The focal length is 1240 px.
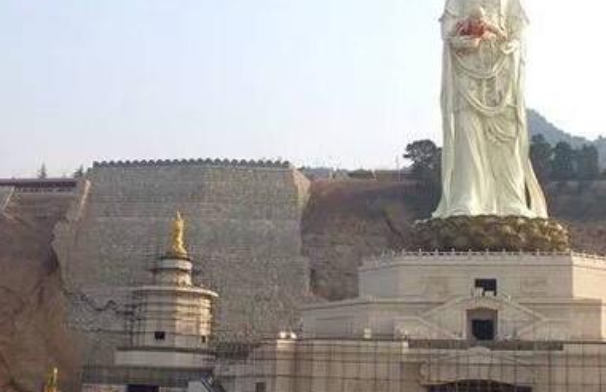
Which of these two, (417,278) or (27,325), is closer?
(417,278)

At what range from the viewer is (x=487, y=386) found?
34.9 metres

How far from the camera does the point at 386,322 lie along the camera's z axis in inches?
1478

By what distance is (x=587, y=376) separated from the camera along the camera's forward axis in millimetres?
34404

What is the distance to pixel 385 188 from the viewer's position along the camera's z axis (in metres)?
68.7

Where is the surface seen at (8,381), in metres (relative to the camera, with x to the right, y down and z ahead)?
(-12.24, 7.73, 51.42)

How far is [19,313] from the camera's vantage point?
184ft

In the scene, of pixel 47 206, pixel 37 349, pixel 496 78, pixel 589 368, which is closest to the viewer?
pixel 589 368

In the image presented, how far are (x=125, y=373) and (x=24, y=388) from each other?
10755 mm

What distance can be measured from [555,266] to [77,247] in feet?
89.5

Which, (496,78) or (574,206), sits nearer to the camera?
(496,78)

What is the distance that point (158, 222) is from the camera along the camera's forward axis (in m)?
57.6

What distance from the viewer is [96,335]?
54.7 meters

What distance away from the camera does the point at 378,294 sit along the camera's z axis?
3914 centimetres

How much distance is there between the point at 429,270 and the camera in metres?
38.0

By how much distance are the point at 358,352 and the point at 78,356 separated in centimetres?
2201

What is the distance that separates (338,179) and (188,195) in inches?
579

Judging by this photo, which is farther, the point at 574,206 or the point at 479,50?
the point at 574,206

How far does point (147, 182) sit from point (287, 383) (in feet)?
82.7

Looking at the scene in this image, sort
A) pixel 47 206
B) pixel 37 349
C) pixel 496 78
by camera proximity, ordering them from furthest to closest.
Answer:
pixel 47 206 → pixel 37 349 → pixel 496 78

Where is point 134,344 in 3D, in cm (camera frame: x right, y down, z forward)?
(-581, 515, 4278)

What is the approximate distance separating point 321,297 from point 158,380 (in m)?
17.9

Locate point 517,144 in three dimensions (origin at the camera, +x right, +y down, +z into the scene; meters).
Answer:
(6.94, -1.68, 40.40)
